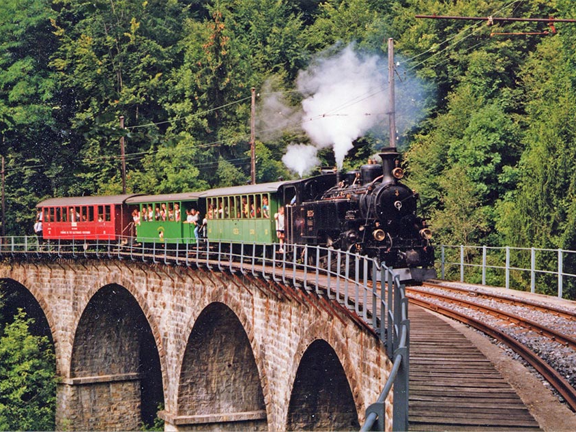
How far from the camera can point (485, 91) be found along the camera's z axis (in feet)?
121

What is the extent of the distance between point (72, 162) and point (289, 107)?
41068mm

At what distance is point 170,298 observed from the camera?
86.9 feet

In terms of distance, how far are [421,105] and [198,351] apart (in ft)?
63.2

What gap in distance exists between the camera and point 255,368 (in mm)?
25631

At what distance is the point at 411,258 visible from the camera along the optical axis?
19.4 meters

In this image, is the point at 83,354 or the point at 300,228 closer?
the point at 300,228

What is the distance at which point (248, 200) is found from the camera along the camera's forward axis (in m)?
24.8

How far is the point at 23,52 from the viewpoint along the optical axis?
4749 cm

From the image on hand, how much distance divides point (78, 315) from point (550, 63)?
70.8 feet

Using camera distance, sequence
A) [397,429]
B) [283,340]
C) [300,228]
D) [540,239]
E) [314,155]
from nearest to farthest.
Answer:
[397,429] < [283,340] < [300,228] < [540,239] < [314,155]

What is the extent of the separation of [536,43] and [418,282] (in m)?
23.2

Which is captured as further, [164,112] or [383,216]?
[164,112]

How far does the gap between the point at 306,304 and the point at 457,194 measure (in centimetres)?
1626

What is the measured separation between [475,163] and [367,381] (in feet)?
77.0

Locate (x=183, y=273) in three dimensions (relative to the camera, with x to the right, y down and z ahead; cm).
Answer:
(-304, 166, 2508)

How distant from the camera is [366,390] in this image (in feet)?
39.7

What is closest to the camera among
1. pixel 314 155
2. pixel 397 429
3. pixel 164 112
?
pixel 397 429

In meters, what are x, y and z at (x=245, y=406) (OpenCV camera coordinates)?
(-1.24, 5.54, 25.20)

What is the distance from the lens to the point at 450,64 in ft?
130

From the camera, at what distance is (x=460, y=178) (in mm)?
31354

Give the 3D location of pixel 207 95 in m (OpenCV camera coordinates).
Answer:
(-4.45, -6.65, 47.65)

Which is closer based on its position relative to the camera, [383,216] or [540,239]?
[383,216]
